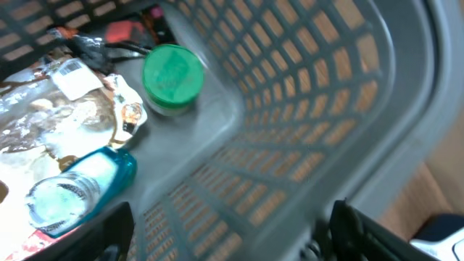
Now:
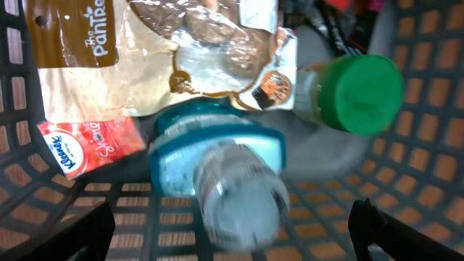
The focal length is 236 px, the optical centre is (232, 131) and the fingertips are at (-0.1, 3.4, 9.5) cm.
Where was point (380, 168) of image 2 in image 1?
[261, 95]
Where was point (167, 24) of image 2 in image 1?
[25, 140]
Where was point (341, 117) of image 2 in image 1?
[168, 99]
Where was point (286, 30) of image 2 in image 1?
[110, 76]
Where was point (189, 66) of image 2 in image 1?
[65, 150]
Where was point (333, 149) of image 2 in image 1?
[221, 112]
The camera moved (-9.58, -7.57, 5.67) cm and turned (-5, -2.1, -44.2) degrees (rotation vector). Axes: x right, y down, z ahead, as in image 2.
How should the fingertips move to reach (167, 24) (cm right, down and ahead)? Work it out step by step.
Match in image 1: (25, 140)
Lens distortion: small
Without the rotation = (25, 140) rotated by (5, 2.1, 44.2) degrees = (93, -22)
Shift in x = 93 - 167 = -74 px
Pixels from centre = 93 - 232 = -139 px
Depth = (focal length * move right - pixels from centre * move ahead) / shift = (236 * (-9.58) - (-139) * 5.67) / (-74) = (-2260.88 - (-788.13)) / (-74) = -1472.75 / (-74) = 19.9 cm
Right of the camera = (x - centre x) * depth / focal length = (167 - 232) * 19.9 / 236 = -5.5 cm
Down from the camera = (y - centre y) * depth / focal length = (24 - 131) * 19.9 / 236 = -9.0 cm
From the fingertips = (right, down, depth) - fingertips = (-5.5, -9.0, 19.9) - (-0.1, 3.4, 9.5) = (-5.4, -12.4, 10.4) cm
Between the fingers? no
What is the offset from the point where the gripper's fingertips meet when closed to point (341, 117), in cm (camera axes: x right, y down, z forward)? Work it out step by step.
Match in image 1: (168, 99)
Lens distortion: small
Without the rotation = (168, 99) rotated by (5, 2.1, 44.2) degrees = (224, 47)
Shift in x = 224 - 341 = -117 px
Pixels from centre = 224 - 232 = -8 px
Depth = (focal length * move right - pixels from centre * move ahead) / shift = (236 * (-9.58) - (-8) * 5.67) / (-117) = (-2260.88 - (-45.36)) / (-117) = -2215.52 / (-117) = 18.9 cm
Right of the camera = (x - centre x) * depth / focal length = (341 - 232) * 18.9 / 236 = 8.7 cm
Down from the camera = (y - centre y) * depth / focal length = (117 - 131) * 18.9 / 236 = -1.1 cm
From the fingertips = (right, down, depth) - fingertips = (8.7, -1.1, 18.9) - (-0.1, 3.4, 9.5) = (8.8, -4.5, 9.4) cm
Between the fingers? no
